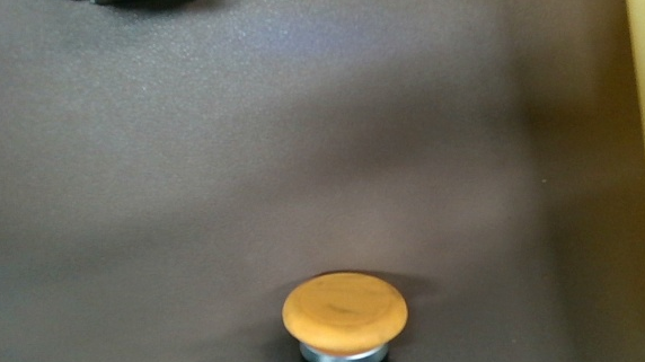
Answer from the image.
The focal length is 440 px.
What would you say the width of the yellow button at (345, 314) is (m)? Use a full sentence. The real-world width of the yellow button at (345, 314) is close to 0.04 metres.
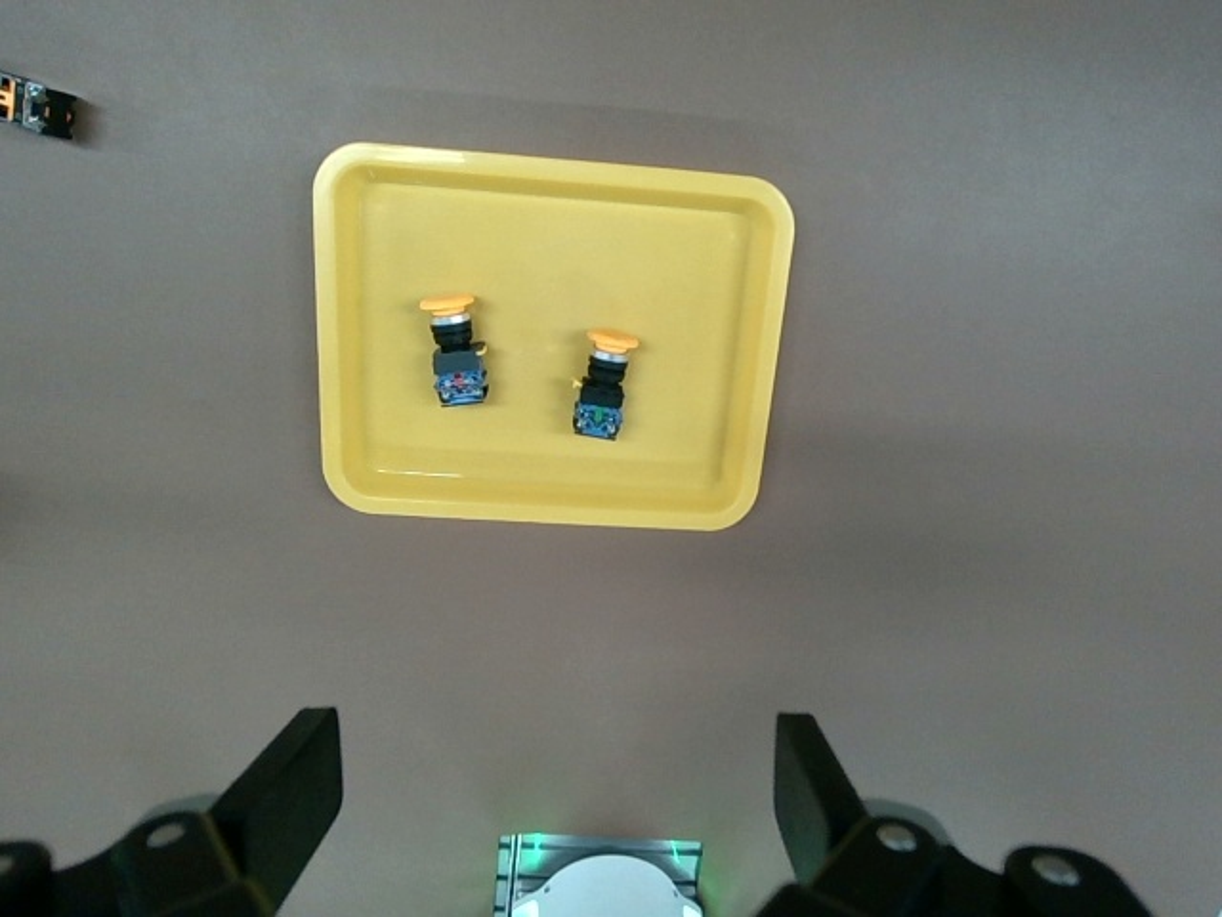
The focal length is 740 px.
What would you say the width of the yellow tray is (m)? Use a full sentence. The real-world width of the yellow tray is close to 0.33 metres.
